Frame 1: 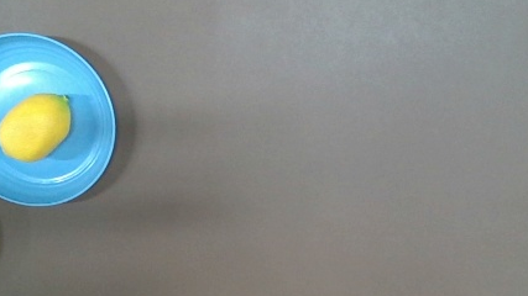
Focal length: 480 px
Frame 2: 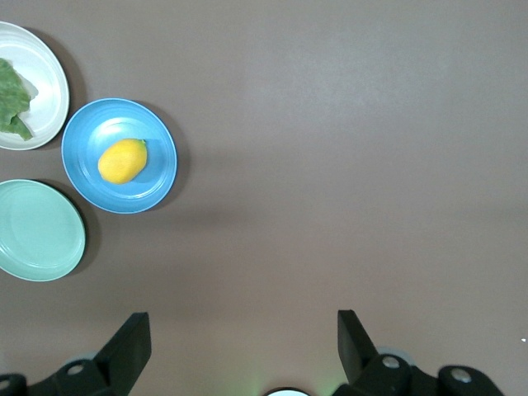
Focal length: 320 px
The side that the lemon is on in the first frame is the left.
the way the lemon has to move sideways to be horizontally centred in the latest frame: right.
